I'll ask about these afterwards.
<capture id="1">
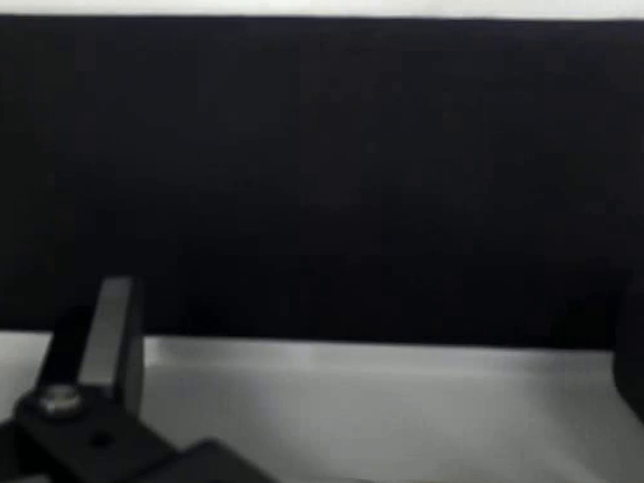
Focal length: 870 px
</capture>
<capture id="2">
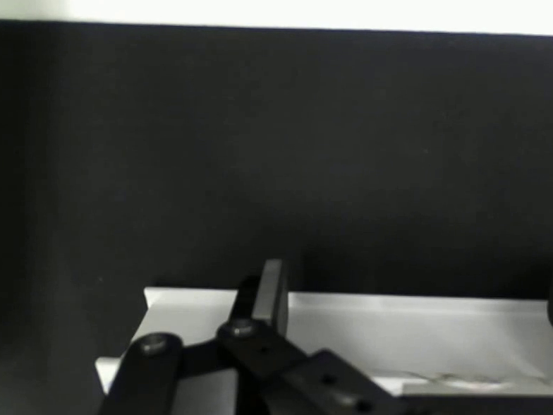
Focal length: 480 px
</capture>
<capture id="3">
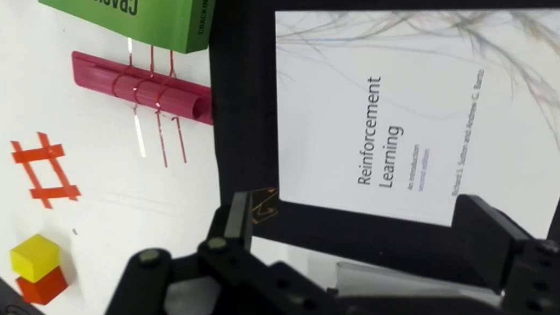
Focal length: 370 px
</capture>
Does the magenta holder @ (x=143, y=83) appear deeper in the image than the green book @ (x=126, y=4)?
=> Yep.
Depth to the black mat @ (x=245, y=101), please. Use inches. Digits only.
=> 15.5
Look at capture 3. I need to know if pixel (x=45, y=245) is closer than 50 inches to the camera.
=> Yep.
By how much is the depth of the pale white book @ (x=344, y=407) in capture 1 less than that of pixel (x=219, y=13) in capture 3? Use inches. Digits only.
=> 8.1
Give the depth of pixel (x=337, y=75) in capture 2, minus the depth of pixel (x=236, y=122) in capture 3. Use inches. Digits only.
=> -10.8
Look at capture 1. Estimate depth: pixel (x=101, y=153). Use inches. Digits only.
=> 5.9
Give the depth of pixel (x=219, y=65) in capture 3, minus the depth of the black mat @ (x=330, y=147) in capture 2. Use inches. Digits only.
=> 9.6
